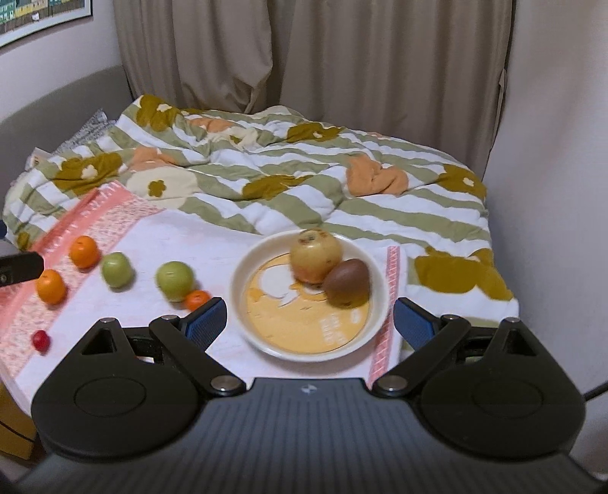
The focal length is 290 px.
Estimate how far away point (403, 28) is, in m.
0.97
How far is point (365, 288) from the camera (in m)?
0.34
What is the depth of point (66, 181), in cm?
82.9
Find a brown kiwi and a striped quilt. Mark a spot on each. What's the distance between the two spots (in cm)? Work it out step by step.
Brown kiwi: pixel (347, 282), depth ≈ 33.5 cm
Striped quilt: pixel (266, 172), depth ≈ 97.0 cm
Gap across the image ≈ 33.2 cm
Depth gap = 97.0 − 33.5 = 63.5 cm
Straight-line distance = √(gap across the image² + depth gap²) = √(33.2² + 63.5²) = 71.7 cm
